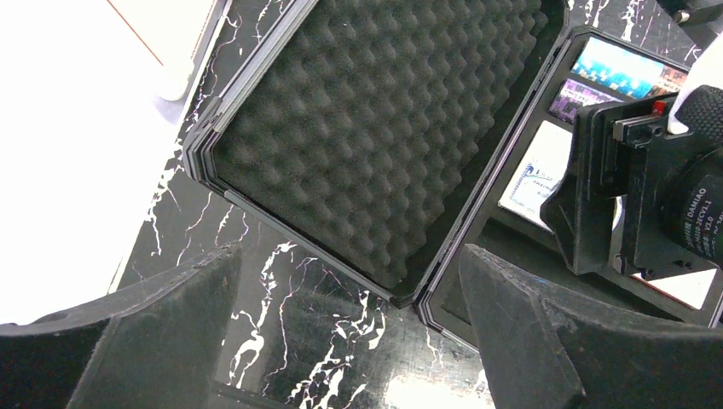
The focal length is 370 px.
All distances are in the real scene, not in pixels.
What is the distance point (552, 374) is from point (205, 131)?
184 mm

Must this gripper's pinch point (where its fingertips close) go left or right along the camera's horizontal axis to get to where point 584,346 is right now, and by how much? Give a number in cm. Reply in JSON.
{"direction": "right", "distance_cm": 4.6}

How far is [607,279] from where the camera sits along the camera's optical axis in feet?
0.988

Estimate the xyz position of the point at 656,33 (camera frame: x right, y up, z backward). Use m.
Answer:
(0.341, 0.197, -0.410)

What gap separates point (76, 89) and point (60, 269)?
0.530 feet

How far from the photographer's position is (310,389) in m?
0.349

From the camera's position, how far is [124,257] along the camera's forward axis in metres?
0.392

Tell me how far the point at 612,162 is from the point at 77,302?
0.455 metres

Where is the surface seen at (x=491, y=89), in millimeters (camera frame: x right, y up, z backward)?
(128, 111, -343)

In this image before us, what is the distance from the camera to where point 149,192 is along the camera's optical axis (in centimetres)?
40.6

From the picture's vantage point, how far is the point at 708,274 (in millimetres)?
293

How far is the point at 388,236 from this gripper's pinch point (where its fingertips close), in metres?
0.159

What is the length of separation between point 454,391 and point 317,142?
26.0cm

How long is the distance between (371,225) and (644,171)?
177mm

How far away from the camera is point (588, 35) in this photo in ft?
1.173

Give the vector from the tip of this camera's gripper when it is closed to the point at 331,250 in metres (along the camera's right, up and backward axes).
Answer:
(-0.015, -0.014, -0.127)

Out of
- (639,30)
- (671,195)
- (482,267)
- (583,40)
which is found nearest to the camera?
(482,267)

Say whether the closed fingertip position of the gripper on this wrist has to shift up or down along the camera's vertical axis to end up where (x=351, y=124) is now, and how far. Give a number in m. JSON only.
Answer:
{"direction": "up", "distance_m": 0.077}

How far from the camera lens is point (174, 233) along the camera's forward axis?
394 mm

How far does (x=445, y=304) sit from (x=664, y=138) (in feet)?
0.675

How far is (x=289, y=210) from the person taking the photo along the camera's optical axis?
0.251 meters

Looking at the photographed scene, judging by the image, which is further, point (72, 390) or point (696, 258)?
point (696, 258)

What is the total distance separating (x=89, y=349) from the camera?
67 mm

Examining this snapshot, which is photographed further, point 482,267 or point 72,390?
point 482,267

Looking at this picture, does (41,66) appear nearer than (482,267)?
No

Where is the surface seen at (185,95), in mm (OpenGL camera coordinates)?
(-198, 132, -429)

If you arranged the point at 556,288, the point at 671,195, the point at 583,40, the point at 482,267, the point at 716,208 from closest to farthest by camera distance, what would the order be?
1. the point at 556,288
2. the point at 482,267
3. the point at 716,208
4. the point at 671,195
5. the point at 583,40
